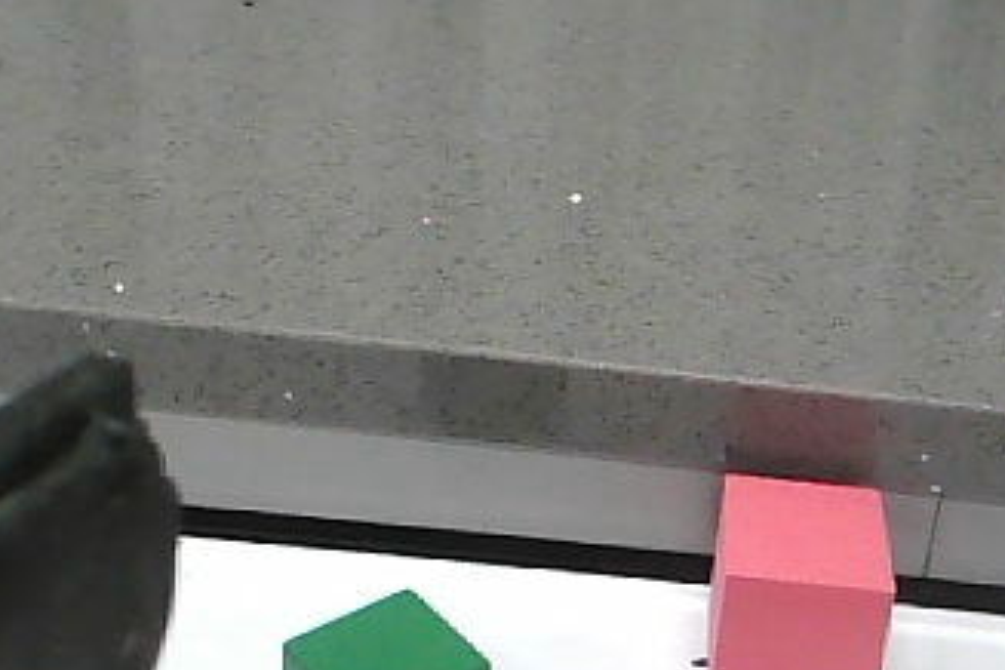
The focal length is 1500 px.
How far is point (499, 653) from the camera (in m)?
0.554
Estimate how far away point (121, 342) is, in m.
0.566
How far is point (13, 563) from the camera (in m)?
0.079
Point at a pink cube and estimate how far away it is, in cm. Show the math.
Location: (800, 613)
Edge pixels: (714, 592), (889, 609)
Size in the image = √((889 - 714)² + (609 - 592)²) = 176 px
Real size ≈ 6.0 cm
Distance = focal length × real size / size in the image = 1500 × 6.0 / 176 = 51.1 cm
